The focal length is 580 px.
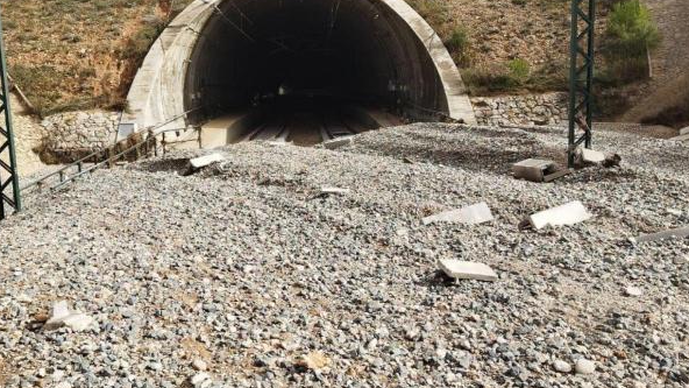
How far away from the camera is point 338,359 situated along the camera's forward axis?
17.0 ft

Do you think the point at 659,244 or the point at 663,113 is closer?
the point at 659,244

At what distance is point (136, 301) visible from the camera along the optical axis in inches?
241

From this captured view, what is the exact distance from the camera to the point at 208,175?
559 inches

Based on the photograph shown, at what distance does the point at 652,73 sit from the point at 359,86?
22032 millimetres

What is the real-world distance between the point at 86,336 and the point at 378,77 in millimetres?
31321

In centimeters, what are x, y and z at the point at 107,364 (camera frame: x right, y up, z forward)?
(-196, -140, 481)

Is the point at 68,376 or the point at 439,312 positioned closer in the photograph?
the point at 68,376

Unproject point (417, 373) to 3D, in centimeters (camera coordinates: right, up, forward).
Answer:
(62, -153, 498)

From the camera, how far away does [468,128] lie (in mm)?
20243

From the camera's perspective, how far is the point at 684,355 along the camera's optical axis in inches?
205

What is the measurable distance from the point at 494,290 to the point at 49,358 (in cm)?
455

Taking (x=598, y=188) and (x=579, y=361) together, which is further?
(x=598, y=188)

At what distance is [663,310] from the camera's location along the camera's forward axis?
615cm

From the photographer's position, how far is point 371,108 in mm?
35380

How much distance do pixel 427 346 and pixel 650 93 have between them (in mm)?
22352

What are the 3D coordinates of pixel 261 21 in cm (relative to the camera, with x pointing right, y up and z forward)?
(-483, 1000, 3381)

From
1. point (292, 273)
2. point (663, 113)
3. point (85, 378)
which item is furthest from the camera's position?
point (663, 113)

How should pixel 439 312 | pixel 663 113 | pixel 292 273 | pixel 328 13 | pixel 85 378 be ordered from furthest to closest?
pixel 328 13, pixel 663 113, pixel 292 273, pixel 439 312, pixel 85 378

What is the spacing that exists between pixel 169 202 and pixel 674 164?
1141 cm

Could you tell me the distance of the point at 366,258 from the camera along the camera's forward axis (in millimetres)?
7948

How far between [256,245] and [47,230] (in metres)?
3.58

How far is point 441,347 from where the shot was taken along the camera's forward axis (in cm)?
539
